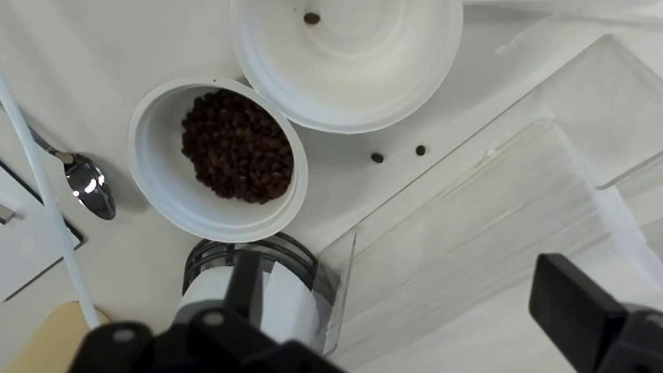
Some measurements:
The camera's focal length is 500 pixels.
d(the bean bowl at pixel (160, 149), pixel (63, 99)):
115 millimeters
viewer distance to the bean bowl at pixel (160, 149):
445 millimeters
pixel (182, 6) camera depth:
408 millimeters
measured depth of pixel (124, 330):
103 millimeters
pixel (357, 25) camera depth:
397 millimeters
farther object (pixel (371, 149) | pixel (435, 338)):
pixel (371, 149)
